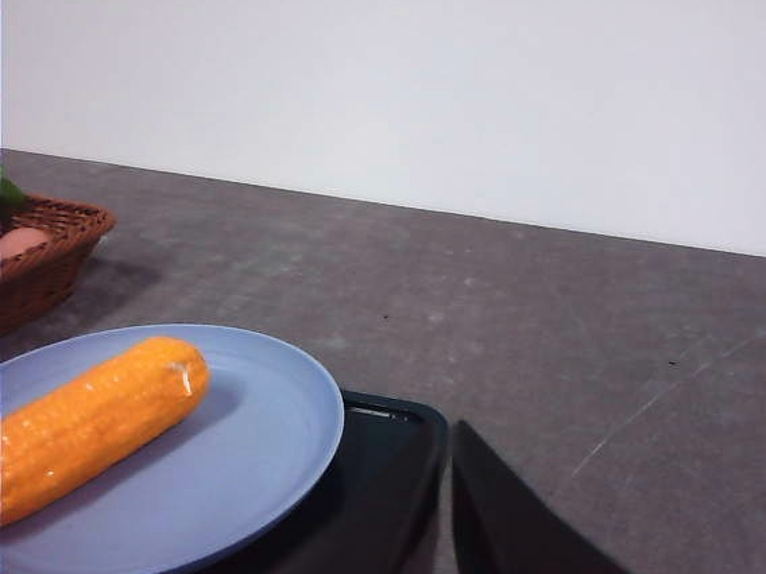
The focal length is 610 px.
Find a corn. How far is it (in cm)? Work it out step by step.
Pixel: (93, 423)
Endpoints: (68, 383), (114, 463)
Apparent span = sqrt((114 - 68)^2 + (463 - 383)^2) = 92 px
True span ≈ 4.3 cm
Distance from the camera = focal length * true span / apparent span = 610 * 4.3 / 92 = 28.5 cm
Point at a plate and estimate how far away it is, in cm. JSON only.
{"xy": [255, 477], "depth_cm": 30.5}
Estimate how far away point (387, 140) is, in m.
0.72
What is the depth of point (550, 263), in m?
0.64
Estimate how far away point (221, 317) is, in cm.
46.6
